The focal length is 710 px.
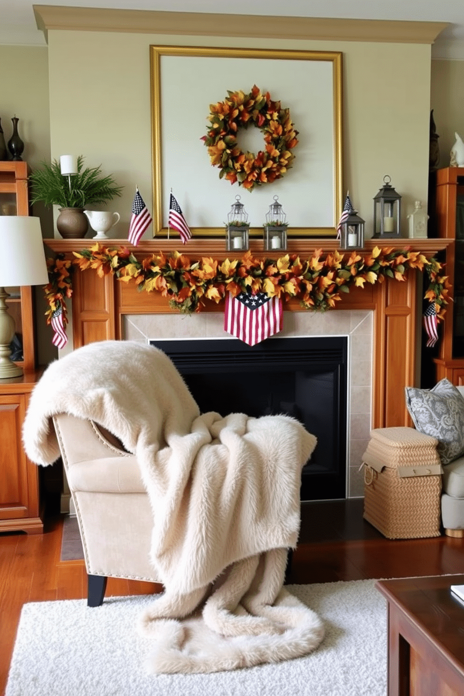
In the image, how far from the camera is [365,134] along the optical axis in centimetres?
394

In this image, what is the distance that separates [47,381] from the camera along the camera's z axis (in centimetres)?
263

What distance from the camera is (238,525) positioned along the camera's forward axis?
2.53 meters

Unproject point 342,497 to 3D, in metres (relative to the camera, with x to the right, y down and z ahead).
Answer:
(0.64, 0.86, 4.05)

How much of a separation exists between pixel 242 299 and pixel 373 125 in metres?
1.24

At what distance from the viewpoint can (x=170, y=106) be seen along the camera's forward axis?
12.3 feet

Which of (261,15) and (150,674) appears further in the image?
(261,15)

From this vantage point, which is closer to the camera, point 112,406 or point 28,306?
point 112,406

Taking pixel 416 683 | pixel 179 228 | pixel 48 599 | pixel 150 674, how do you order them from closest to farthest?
pixel 416 683 → pixel 150 674 → pixel 48 599 → pixel 179 228

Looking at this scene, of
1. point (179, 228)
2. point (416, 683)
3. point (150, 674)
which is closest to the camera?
point (416, 683)

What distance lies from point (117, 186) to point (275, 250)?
90 cm

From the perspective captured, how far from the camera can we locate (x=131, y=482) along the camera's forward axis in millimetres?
2545

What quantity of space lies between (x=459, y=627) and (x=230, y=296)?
2328 mm

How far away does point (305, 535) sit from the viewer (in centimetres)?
348

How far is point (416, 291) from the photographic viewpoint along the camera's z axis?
4.13 meters

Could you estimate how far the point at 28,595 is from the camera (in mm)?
2832

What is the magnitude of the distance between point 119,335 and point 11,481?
919 mm

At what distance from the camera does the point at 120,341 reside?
3168mm

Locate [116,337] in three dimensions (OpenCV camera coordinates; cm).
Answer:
(-62, -6, 378)

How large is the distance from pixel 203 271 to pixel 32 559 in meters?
1.60

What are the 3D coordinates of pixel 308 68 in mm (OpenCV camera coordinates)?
(417, -1520, 3848)

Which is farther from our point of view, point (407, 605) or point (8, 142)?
point (8, 142)

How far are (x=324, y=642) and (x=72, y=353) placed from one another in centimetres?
144
